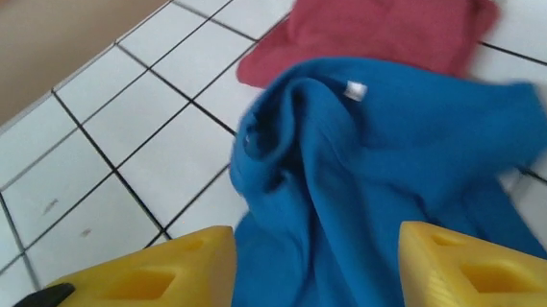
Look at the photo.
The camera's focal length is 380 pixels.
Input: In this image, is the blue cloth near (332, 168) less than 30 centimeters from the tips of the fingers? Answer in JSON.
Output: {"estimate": true}
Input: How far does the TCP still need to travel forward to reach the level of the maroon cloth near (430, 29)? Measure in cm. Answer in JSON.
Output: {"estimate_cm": 27.1}
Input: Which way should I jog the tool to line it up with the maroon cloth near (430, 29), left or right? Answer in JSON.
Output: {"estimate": "right"}
